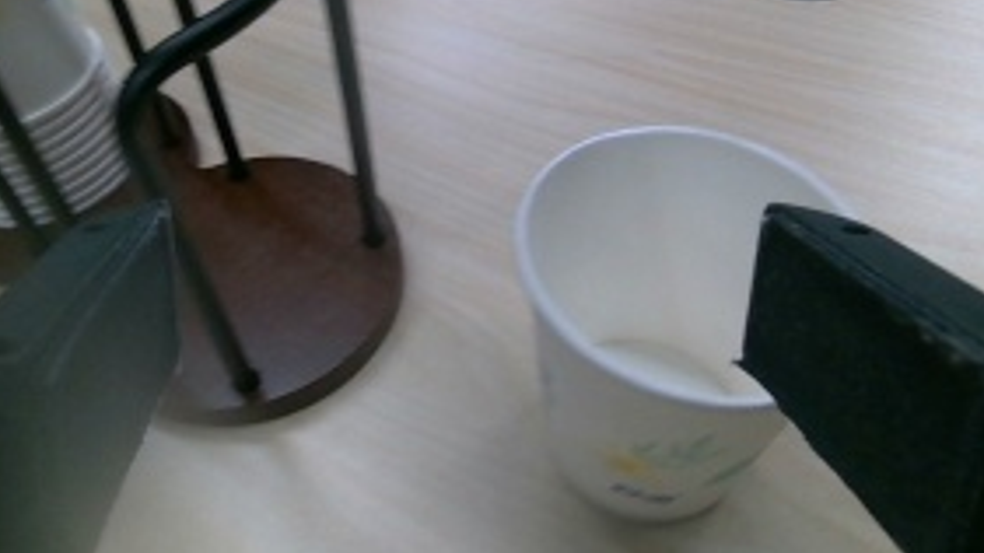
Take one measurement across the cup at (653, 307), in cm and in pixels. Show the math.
Real span ~ 9.6 cm
Edge pixels: (596, 503), (706, 130)
Apparent span = sqrt((706 - 596)**2 + (503 - 130)**2) = 389 px
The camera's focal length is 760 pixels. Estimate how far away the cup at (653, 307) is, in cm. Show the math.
Distance = focal length * real span / apparent span = 760 * 9.6 / 389 = 18.8 cm
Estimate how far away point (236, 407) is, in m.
0.22
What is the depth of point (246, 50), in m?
0.37
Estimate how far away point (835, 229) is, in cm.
8.6
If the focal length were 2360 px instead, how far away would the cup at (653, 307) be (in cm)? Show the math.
Distance = focal length * real span / apparent span = 2360 * 9.6 / 389 = 58.2 cm
